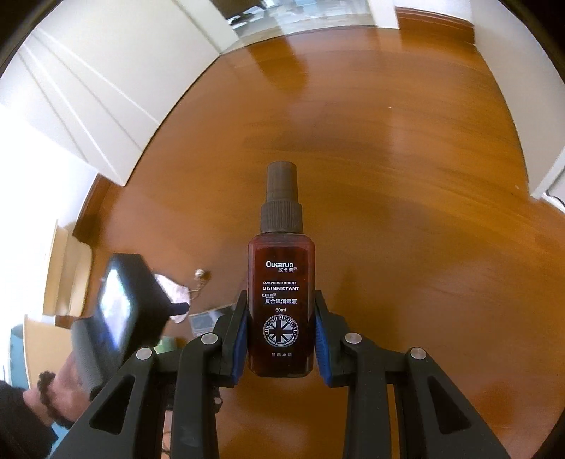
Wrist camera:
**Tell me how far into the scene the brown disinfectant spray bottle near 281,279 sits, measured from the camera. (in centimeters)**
around 9.8 centimeters

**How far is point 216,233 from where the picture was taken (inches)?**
around 12.5 inches

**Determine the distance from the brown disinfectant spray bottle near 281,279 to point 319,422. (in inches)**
around 7.7 inches

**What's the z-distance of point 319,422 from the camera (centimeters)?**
around 16.9 centimeters

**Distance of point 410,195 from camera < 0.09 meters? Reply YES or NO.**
NO

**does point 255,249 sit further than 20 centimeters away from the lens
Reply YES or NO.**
NO

